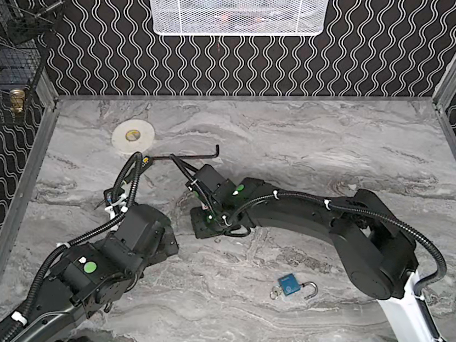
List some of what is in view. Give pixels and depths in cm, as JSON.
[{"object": "blue padlock", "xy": [289, 284], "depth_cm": 87.4}, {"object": "white wire mesh basket", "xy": [235, 0], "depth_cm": 61.5}, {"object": "brass item in basket", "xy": [17, 96], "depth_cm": 82.7}]
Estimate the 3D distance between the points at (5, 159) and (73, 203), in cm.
21.2
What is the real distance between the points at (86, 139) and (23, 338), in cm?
72.6
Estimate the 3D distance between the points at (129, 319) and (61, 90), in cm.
72.6
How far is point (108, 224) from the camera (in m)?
0.592
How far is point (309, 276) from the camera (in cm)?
89.5
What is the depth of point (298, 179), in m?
1.053
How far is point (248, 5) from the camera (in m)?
0.620
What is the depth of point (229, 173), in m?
1.061
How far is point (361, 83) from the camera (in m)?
1.222
